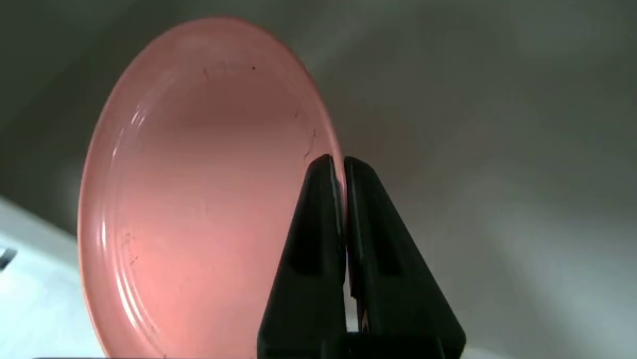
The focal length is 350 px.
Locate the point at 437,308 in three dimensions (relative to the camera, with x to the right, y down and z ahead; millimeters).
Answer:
(25, 27, 72)

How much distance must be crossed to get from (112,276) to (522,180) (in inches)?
9.06

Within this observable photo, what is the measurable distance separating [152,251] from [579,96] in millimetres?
266

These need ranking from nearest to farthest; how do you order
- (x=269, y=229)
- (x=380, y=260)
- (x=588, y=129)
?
1. (x=380, y=260)
2. (x=269, y=229)
3. (x=588, y=129)

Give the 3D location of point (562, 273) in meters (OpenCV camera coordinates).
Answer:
(0.114, 0.044, 0.162)

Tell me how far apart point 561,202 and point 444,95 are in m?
0.105

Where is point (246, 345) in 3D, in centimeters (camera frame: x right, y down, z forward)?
(-2.9, 6.7, 14.0)

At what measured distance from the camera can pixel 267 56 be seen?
0.437 ft

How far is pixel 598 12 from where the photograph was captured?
0.251 metres

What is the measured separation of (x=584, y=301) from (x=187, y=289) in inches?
7.07

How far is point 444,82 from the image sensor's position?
25.5 cm

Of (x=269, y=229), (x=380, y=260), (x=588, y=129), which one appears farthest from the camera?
(x=588, y=129)

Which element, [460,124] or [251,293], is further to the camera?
[460,124]

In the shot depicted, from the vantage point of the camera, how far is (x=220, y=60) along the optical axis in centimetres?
14.7

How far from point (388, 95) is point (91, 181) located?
0.631 feet

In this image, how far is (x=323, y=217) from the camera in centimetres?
9.1

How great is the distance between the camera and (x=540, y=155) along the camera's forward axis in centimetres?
20.1

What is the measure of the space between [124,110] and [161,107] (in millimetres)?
23

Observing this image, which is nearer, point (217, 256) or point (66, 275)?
point (217, 256)

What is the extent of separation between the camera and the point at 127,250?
179 mm

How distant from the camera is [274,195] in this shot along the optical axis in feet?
0.464

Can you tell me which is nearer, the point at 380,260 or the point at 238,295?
the point at 380,260

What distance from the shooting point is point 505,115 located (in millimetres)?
225
